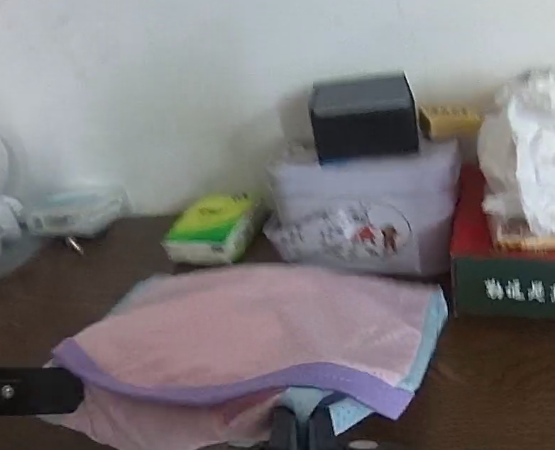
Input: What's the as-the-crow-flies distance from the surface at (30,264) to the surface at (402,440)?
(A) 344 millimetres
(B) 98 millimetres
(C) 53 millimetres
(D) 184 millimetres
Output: (A)
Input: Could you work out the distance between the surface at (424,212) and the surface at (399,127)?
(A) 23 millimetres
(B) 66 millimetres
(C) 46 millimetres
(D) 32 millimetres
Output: (C)
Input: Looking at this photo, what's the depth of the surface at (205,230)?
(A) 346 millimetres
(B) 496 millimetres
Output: (A)
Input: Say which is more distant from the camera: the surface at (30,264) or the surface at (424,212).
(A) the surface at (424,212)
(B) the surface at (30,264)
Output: (B)
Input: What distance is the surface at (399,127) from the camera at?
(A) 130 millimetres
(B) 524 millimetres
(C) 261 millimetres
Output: (C)
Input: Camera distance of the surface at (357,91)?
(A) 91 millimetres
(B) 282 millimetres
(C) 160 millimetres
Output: (B)
